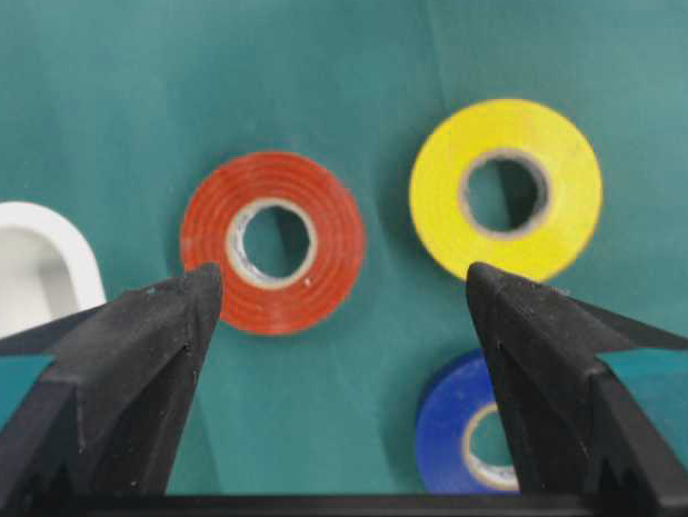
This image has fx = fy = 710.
<question>What's the camera's distance to the spot at (x=199, y=163)? Tell me briefly.</question>
<answer>Around 30.8 cm.</answer>
<question>Next, the distance between the spot at (x=447, y=324) and the spot at (x=452, y=196). Tell me briefly.</question>
<answer>Close to 5.8 cm.</answer>
<question>what is distance of the spot at (x=452, y=196) to the camera
Tell me briefly.</question>
<answer>Its depth is about 28.5 cm.</answer>
<question>The spot at (x=561, y=36) is how far from the camera? Tell me briefly.</question>
<answer>Roughly 29.6 cm.</answer>
<question>How far away does the spot at (x=358, y=15) sit from the point where this was shot? Tell me briefly.</question>
<answer>About 30.1 cm from the camera.</answer>
<question>Figure out the depth difference between the spot at (x=155, y=236) and the closer spot at (x=96, y=286)
Tell me briefly.</question>
<answer>Around 4.1 cm deeper.</answer>
<question>What's the camera's distance to the spot at (x=447, y=324)? Tell me briefly.</question>
<answer>30.7 cm or so.</answer>
